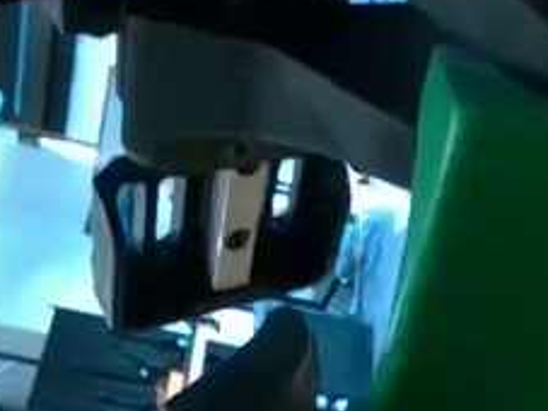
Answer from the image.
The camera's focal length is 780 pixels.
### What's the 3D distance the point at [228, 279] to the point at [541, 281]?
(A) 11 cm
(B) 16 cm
A

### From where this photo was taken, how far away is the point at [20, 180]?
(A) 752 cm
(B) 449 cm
B

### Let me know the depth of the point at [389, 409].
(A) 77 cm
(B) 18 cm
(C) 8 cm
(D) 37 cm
C

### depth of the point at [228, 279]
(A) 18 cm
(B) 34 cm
A

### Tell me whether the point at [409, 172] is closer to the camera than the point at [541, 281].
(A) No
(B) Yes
A

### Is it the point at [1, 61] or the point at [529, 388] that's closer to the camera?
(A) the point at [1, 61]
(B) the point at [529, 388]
B

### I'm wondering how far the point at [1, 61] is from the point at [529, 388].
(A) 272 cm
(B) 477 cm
B

